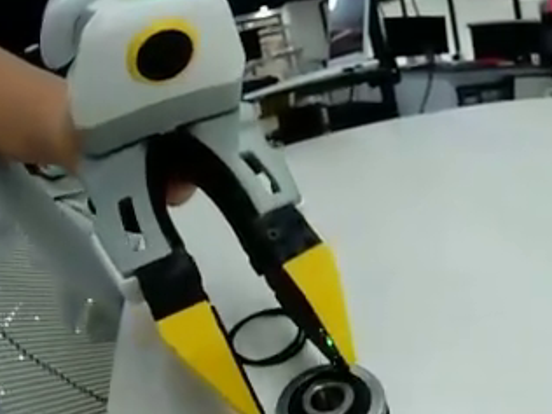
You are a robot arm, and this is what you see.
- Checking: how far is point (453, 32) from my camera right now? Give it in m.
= 3.154
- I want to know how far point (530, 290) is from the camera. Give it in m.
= 0.160
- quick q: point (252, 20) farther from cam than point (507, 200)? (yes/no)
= Yes
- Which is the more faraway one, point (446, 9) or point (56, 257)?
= point (446, 9)
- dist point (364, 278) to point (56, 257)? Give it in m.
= 0.249
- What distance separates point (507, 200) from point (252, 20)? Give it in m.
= 4.789
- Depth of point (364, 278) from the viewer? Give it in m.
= 0.211
